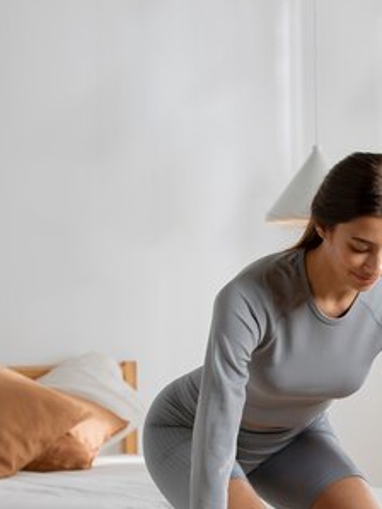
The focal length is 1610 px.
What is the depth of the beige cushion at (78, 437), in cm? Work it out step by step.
Endpoints: (80, 397), (37, 472)
Real size ≈ 26.7 cm
Size in pixels = √((80 - 37)² + (472 - 397)²) = 86 px
Distance = focal length × real size / size in pixels = 1610 × 26.7 / 86 = 499.8 cm
